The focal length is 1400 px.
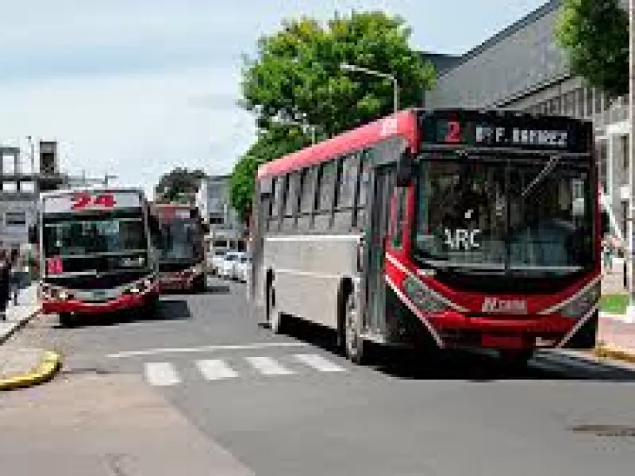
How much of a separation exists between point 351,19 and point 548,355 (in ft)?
175

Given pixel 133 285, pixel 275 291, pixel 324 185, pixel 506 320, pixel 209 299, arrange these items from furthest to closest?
1. pixel 209 299
2. pixel 133 285
3. pixel 275 291
4. pixel 324 185
5. pixel 506 320

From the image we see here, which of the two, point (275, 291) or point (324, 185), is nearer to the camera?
point (324, 185)

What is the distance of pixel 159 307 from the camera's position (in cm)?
3769

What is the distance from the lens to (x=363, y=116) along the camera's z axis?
228 ft

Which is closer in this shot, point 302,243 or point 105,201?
point 302,243

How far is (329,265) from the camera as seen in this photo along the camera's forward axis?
782 inches

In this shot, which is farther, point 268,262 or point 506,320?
point 268,262

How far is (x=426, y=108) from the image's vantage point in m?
16.8

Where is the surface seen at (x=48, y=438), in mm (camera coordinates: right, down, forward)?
(-2386, 1780, 12391)

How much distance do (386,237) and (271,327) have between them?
923cm

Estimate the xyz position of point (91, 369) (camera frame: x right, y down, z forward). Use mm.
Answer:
(-3154, 1835, 19484)

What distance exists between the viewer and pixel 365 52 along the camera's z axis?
7119cm

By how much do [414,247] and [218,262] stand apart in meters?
60.0

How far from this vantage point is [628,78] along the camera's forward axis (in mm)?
32406

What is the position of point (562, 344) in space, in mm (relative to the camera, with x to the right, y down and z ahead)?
(2915, 1271, 16609)

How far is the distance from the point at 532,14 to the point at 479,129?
63373mm

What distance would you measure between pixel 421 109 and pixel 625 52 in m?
16.7

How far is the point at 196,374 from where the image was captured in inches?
709

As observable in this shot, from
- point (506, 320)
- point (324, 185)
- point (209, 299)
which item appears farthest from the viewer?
point (209, 299)

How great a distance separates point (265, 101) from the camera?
7244 cm

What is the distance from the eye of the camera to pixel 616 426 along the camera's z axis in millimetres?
12094

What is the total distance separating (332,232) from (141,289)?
11.2m
